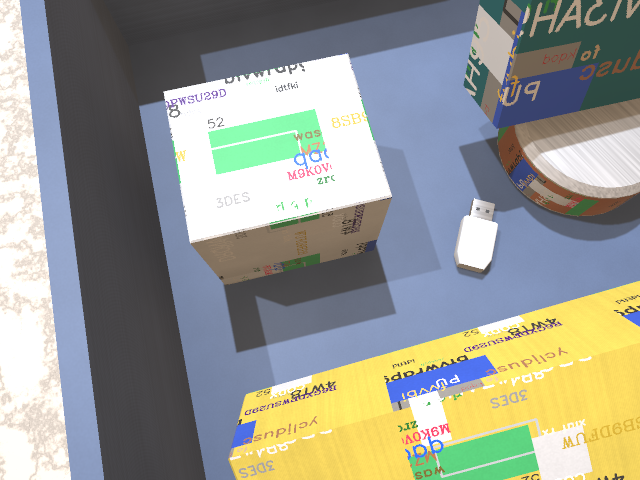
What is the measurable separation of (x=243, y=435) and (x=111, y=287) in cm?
7.1

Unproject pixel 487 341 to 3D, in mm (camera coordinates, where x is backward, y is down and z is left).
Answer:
(-175, 35, -57)

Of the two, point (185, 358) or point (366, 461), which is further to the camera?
point (185, 358)

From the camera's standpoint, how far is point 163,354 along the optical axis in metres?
0.23

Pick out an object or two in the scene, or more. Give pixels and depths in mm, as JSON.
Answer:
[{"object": "USB stick", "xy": [476, 237], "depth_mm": 275}]

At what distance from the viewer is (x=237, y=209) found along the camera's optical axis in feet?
0.68

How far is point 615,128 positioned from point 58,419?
92.8cm

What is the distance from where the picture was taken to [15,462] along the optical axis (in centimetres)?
85.4

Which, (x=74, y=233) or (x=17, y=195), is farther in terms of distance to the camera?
(x=17, y=195)

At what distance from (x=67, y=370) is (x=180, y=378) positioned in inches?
4.02

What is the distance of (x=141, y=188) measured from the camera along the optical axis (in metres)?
0.27

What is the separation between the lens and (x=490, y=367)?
159mm

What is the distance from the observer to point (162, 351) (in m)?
0.23

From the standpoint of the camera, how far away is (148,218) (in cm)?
26.5

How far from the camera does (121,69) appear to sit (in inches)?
11.36

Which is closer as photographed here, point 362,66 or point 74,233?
point 74,233

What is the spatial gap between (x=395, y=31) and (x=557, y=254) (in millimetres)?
169

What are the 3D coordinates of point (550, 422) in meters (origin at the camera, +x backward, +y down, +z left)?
(-0.153, 0.055, -0.069)
